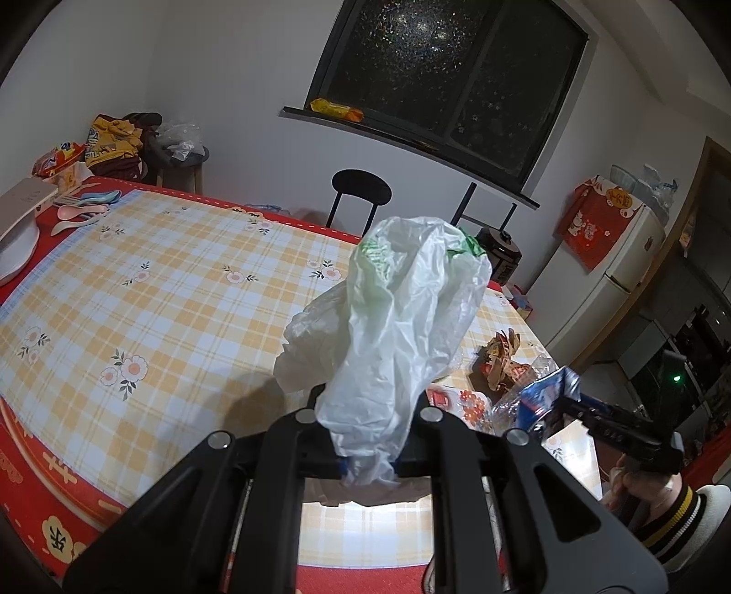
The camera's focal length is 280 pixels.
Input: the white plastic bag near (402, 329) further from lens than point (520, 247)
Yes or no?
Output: No.
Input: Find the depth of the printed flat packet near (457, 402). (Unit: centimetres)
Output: 34.4 centimetres.
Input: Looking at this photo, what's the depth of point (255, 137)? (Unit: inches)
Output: 42.9 inches.
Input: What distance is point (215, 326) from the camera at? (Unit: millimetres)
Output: 341 millimetres.
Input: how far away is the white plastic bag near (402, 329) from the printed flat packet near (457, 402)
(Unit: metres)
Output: 0.313 metres.
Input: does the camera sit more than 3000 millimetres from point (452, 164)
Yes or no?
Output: No.
